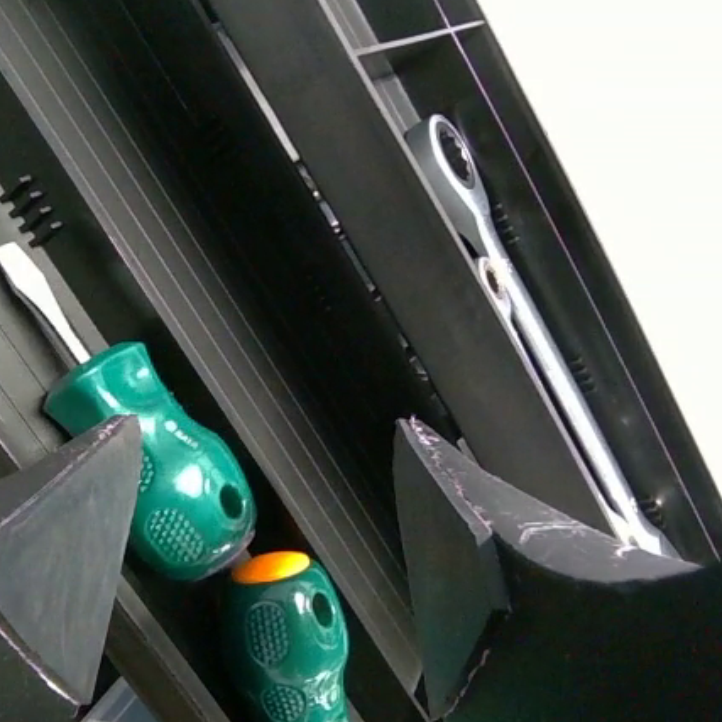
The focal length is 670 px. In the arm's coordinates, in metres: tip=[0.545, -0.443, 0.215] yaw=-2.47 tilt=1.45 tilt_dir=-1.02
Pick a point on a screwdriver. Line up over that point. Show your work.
Screwdriver: pixel (191, 528)
Spot straight below the gripper: (210, 453)
Error right in the image ≈ 0.001 m
Error up in the image ≈ -0.017 m
Image right, in the arm's axes = (cos(yaw), sin(yaw)) = (cos(-2.47), sin(-2.47)) = (-0.783, -0.622)
Image up, in the arm's axes = (-sin(yaw), cos(yaw)) = (0.622, -0.783)
Move = error right · image right + error up · image up = 0.001 · (-0.783, -0.622) + (-0.017) · (0.622, -0.783) = (-0.011, 0.013) m
Target = tip + move = (0.545, -0.443) + (-0.011, 0.013) = (0.534, -0.430) m
Distance to move = √((-0.011)² + 0.013²) = 0.017 m
Already lined up (within 0.02 m)? 0.017 < 0.02, so yes
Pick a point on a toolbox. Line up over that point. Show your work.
Toolbox: pixel (181, 122)
Spot straight below the gripper: (210, 453)
Error right in the image ≈ -0.007 m
Error up in the image ≈ 0.126 m
Image right, in the arm's axes = (cos(yaw), sin(yaw)) = (cos(-2.47), sin(-2.47)) = (-0.783, -0.622)
Image up, in the arm's axes = (-sin(yaw), cos(yaw)) = (0.622, -0.783)
Move = error right · image right + error up · image up = -0.007 · (-0.783, -0.622) + 0.126 · (0.622, -0.783) = (0.084, -0.094) m
Target = tip + move = (0.545, -0.443) + (0.084, -0.094) = (0.629, -0.537) m
Distance to move = √(0.084² + (-0.094)²) = 0.126 m
Already lined up (within 0.02 m)? 0.126 ≥ 0.02, so no
